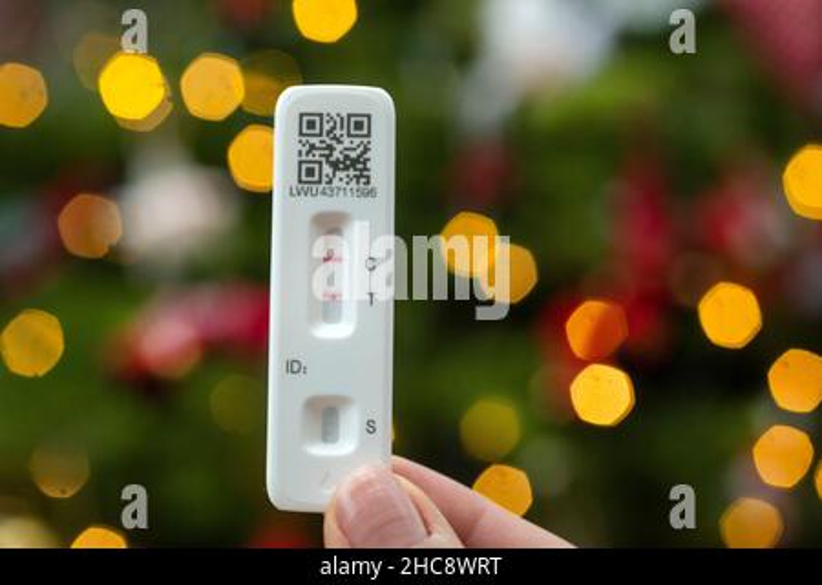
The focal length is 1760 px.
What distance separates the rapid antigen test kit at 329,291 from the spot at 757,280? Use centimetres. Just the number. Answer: 16.0
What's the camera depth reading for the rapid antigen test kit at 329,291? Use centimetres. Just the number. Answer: 29.1
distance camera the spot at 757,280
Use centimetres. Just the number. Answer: 41.9
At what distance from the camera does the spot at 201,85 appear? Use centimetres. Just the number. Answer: 41.5
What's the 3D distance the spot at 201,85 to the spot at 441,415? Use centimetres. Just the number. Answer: 9.6
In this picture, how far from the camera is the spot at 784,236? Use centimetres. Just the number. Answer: 42.1
